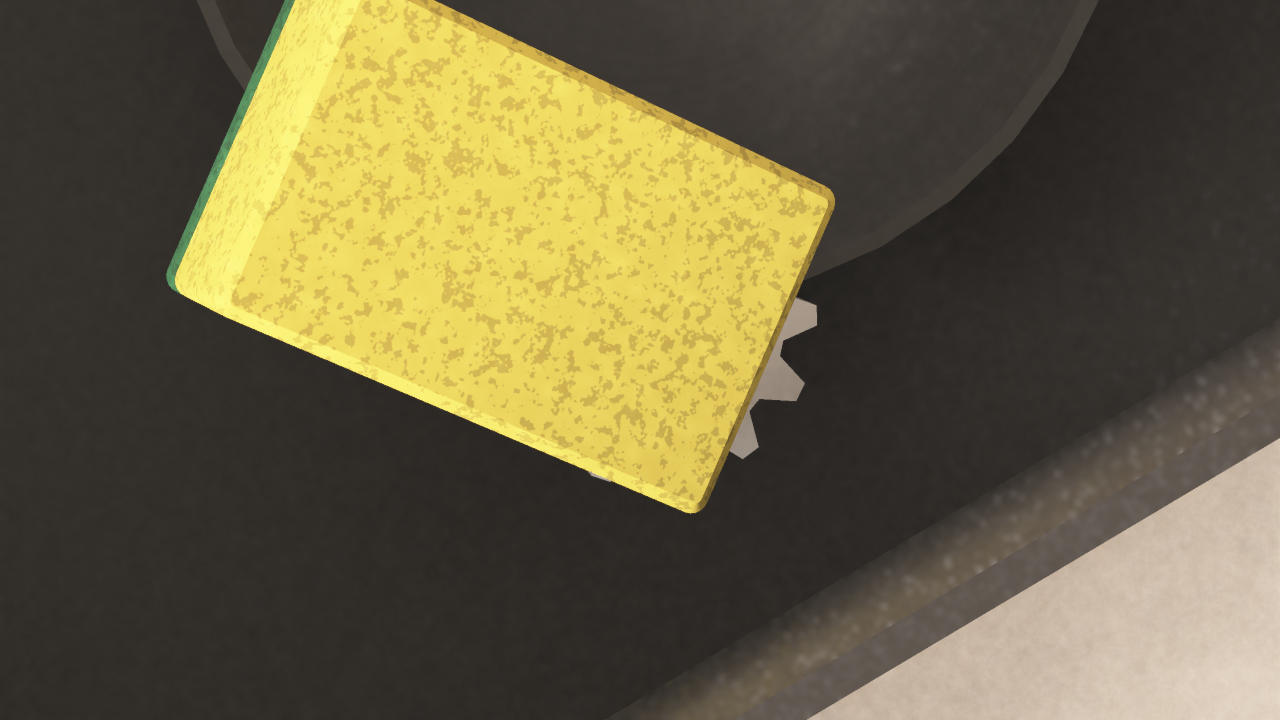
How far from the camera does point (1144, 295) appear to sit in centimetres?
64.8

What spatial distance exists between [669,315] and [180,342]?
152 mm

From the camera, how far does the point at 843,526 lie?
0.646m

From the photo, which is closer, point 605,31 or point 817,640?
point 817,640

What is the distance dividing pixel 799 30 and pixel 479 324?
0.151 meters

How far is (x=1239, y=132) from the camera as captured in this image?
0.649 meters

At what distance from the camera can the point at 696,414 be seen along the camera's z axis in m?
0.532

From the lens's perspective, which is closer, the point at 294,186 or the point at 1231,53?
the point at 294,186

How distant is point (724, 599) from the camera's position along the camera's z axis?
64.6cm

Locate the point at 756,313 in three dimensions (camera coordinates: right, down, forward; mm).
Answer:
(19, -8, 534)

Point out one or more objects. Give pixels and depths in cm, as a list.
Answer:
- sponge [503, 239]: 51.8 cm

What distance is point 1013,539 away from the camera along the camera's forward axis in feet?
1.647

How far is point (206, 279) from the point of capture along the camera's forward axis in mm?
514

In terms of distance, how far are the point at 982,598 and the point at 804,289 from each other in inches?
6.95

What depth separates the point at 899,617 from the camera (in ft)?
1.588

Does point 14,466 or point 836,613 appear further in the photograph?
point 14,466

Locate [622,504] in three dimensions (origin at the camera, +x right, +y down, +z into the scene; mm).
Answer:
(-3, 28, 646)

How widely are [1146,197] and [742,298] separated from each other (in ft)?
0.474
